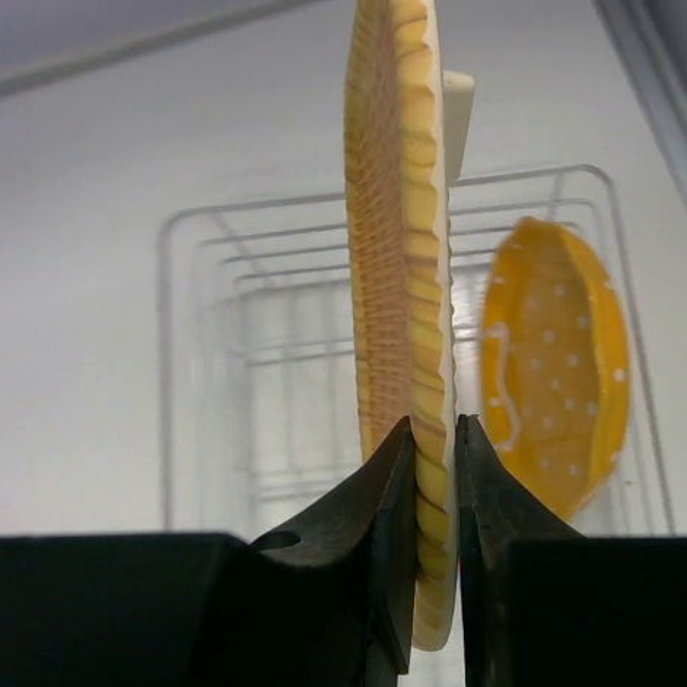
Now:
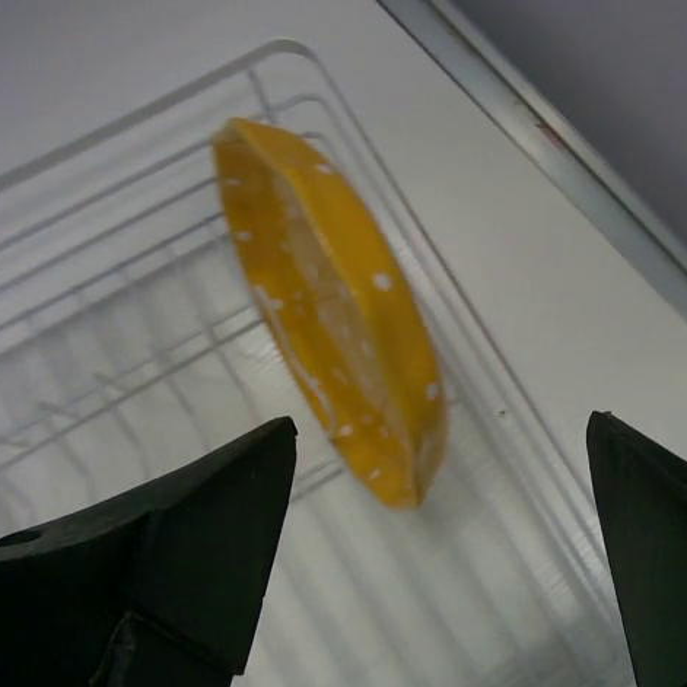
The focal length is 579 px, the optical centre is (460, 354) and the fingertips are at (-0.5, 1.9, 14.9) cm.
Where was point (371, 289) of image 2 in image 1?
[612, 378]
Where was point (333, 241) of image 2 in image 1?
[602, 339]
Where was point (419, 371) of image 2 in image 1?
[614, 440]
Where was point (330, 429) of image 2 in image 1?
[496, 439]
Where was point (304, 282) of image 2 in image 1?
[521, 327]
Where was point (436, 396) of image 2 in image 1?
[615, 460]
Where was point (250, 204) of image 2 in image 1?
[516, 262]
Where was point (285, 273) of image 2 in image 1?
[512, 315]
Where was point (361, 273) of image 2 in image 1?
[610, 366]
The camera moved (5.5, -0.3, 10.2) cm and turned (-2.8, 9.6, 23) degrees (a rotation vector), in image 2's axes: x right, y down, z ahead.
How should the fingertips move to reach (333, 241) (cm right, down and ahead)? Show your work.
In image 1: (602, 339)
Lens distortion: small
Without the rotation = (602, 339) rotated by (2.8, -9.6, -23) degrees = (483, 278)
Disparity in x = 483 - 333 = 150 px
Pixels from centre = 483 - 460 = 23 px
Depth = (focal length * move right - pixels from centre * move ahead) / disparity = (579 * 5.5 - 23 * 10.2) / 150 = (3184.5 - 234.6) / 150 = 2949.9 / 150 = 19.7 cm
Right of the camera = (x - centre x) * depth / focal length = (333 - 460) * 19.7 / 579 = -4.3 cm
Down from the camera = (y - centre y) * depth / focal length = (241 - 354) * 19.7 / 579 = -3.8 cm
From the fingertips = (right, down, depth) - fingertips = (-4.3, -3.8, 19.7) - (-0.5, 1.9, 14.9) = (-3.8, -5.7, 4.8) cm
Between the fingers? no
